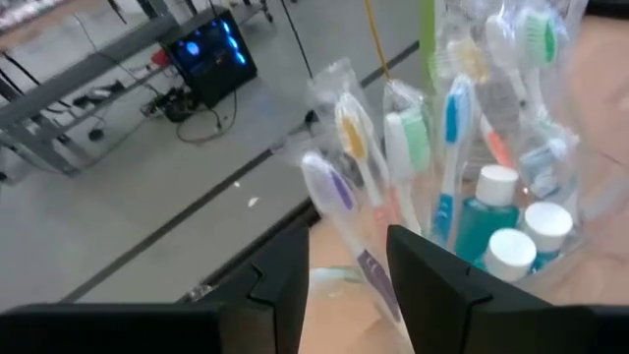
Tell me the distance from the camera to the spot at pixel <200, 247>. Use m. Answer: 1.46
how far the purple-bristled brush at <332, 192> from the spot at pixel <62, 162>
Use m. Answer: 2.69
distance the spot at pixel <41, 166> and the spot at pixel <147, 301>
Use m. Answer: 1.84
Distance of the purple-bristled brush at <332, 192> from the lens (m)? Answer: 0.12
Judge whether the spot at pixel <147, 301> lies more than 3 m away from the camera. Yes or no? Answer: No
